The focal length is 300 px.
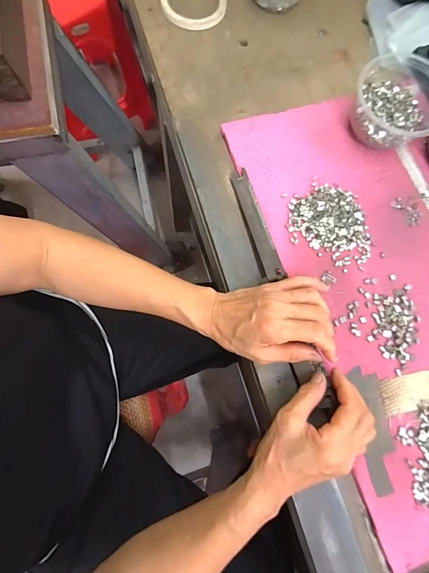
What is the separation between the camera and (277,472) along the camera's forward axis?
0.289 m

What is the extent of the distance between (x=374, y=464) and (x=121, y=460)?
36.3 cm

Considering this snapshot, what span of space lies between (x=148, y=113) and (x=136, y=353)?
0.969m

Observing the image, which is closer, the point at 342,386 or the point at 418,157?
the point at 342,386

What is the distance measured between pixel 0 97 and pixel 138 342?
1.329ft

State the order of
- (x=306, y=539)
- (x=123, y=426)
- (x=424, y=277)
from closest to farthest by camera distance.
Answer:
(x=306, y=539) < (x=424, y=277) < (x=123, y=426)

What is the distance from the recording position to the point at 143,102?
3.377ft

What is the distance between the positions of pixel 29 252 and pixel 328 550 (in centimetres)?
41.6

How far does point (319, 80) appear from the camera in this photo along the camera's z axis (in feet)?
1.387

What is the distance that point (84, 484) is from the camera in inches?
14.75

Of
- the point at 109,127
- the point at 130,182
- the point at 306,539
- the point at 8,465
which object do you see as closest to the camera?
the point at 8,465

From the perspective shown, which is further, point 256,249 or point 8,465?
point 256,249

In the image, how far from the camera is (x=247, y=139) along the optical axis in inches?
14.92

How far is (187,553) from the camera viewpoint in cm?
29.2

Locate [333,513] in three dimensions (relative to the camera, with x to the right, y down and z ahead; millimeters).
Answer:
(121, 228, 331)

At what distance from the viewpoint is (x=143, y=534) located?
328 millimetres

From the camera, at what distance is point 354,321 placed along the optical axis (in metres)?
0.357

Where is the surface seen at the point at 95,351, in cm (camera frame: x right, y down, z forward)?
(-16.4, 8.7, 41.9)

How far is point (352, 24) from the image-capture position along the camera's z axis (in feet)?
1.438

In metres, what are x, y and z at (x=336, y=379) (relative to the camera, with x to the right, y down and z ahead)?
(0.123, 0.092, 0.316)

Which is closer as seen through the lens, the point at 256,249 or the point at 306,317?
the point at 306,317

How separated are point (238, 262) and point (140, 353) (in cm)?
22.8

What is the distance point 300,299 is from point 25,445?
0.273 metres
